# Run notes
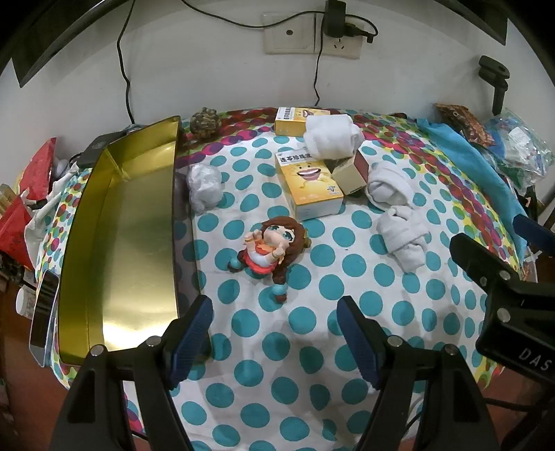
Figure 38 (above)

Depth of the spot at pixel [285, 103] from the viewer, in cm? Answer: 37.3 cm.
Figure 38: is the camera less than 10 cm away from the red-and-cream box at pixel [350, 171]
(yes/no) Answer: No.
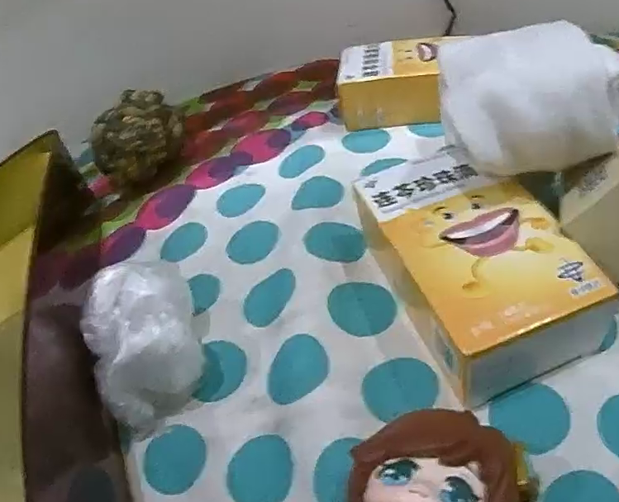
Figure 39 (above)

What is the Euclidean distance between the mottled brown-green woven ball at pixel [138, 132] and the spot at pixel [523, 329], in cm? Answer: 22.2 cm.
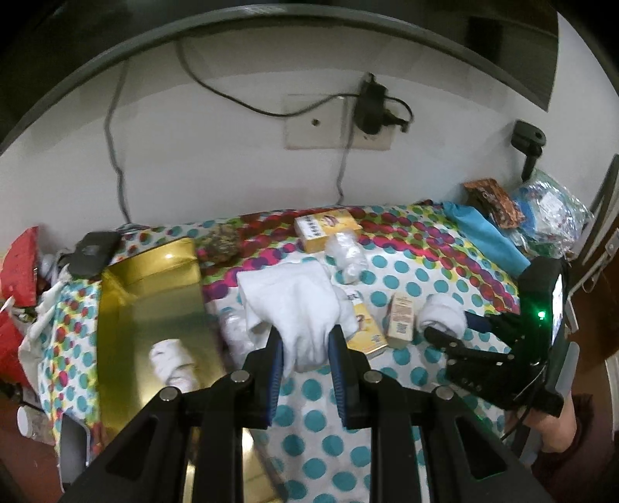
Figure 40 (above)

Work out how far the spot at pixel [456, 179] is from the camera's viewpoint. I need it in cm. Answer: 41.1 cm.
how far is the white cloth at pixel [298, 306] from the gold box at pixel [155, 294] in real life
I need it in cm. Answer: 27.3 cm.
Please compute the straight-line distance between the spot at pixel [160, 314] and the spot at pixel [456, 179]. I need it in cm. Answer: 59.1 cm.
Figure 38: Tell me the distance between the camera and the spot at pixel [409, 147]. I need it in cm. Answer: 28.4 cm.
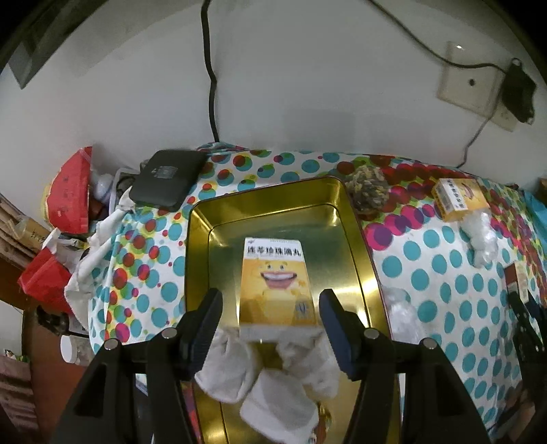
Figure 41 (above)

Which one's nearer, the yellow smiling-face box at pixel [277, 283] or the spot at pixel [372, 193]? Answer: The yellow smiling-face box at pixel [277, 283].
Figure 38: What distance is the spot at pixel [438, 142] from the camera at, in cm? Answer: 29.9 cm.
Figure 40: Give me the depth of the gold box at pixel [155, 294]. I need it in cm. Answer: 29.0 cm.
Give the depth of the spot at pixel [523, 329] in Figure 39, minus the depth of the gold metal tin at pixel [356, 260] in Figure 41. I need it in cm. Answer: -7.4 cm.
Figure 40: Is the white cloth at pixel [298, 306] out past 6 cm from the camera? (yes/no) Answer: Yes.
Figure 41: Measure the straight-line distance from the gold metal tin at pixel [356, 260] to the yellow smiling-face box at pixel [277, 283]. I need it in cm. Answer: 9.1 cm.
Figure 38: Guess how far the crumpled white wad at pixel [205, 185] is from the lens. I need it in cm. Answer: 21.5 cm.
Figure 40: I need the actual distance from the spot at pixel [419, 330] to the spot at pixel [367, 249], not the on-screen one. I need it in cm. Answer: 15.9 cm.
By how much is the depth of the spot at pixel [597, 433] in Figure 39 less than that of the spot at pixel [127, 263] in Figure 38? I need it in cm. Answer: 8.7 cm.
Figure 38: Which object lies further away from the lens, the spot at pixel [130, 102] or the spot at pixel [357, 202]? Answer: The spot at pixel [130, 102].
